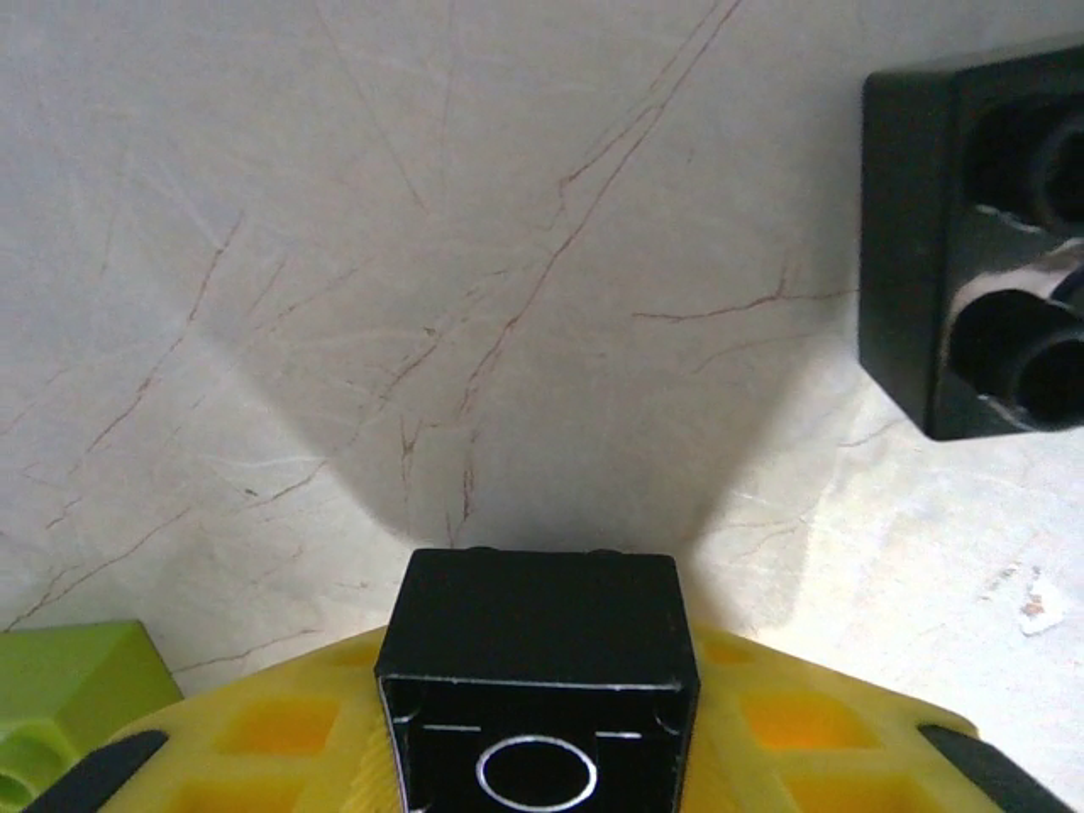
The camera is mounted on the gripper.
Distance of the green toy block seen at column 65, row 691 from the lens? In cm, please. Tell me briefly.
Roughly 9.5 centimetres from the viewpoint.
